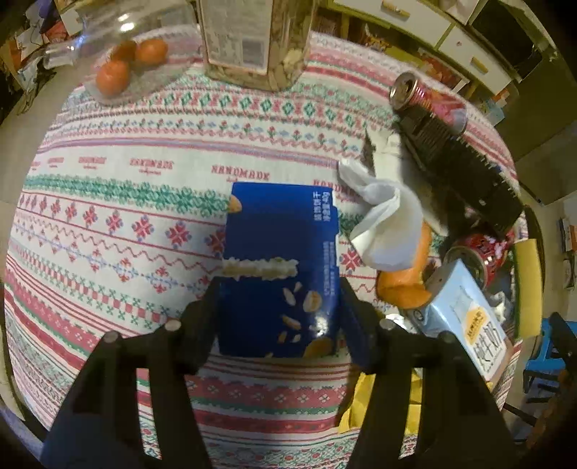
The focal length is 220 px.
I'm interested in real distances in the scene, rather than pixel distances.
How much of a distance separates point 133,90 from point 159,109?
5.6 centimetres

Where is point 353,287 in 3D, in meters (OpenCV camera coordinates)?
(0.049, 0.040, 0.135)

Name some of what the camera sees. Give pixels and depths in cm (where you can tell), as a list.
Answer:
- flat blue snack box (281,253): 10.6 cm
- patterned tablecloth (126,217): 13.0 cm
- light blue carton (465,321)
- orange wrapper (408,285): 12.3 cm
- red can (476,249)
- white tissue (386,224)

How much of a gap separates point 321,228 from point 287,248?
20mm

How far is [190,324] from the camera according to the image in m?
0.074

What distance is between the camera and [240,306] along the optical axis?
3.85 inches

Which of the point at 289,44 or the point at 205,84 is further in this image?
the point at 205,84

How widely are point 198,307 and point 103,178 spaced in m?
0.138

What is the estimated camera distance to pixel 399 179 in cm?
13.0

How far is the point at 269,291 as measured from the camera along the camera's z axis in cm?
10.0

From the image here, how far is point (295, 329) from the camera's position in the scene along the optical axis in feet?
0.311

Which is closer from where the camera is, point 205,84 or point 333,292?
point 333,292

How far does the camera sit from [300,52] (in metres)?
0.151

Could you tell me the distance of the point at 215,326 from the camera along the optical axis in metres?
0.090

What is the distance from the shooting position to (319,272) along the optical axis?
0.103 metres

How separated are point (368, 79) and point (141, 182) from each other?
0.787 ft

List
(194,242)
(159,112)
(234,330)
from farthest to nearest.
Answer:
(159,112) > (194,242) > (234,330)

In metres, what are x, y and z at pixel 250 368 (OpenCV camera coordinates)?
(-0.017, 0.086, 0.114)
